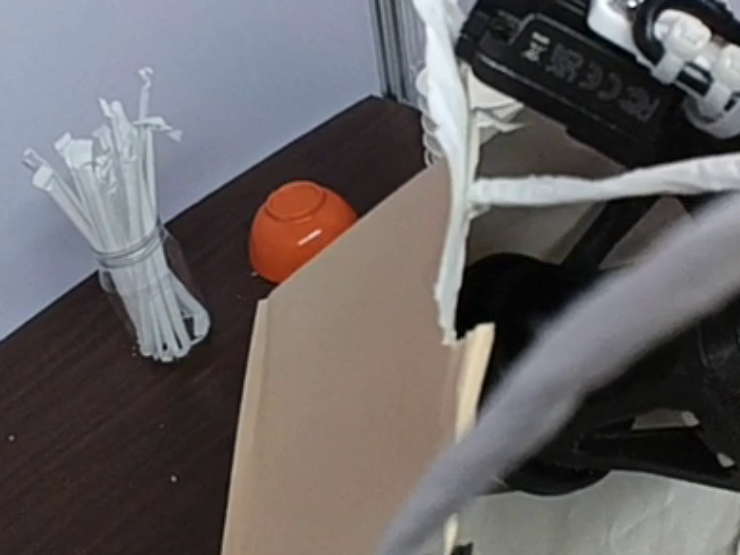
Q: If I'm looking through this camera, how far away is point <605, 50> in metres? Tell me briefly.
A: Roughly 0.118 m from the viewpoint.
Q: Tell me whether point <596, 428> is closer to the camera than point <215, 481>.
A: Yep.
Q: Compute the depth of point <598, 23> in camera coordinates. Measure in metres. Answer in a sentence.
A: I'd say 0.115 m.
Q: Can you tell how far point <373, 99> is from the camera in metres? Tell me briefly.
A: Close to 0.852 m.
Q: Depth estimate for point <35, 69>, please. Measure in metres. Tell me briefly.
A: 0.540 m.
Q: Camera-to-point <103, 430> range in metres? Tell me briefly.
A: Approximately 0.501 m.
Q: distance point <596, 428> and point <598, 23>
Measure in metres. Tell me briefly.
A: About 0.104 m.
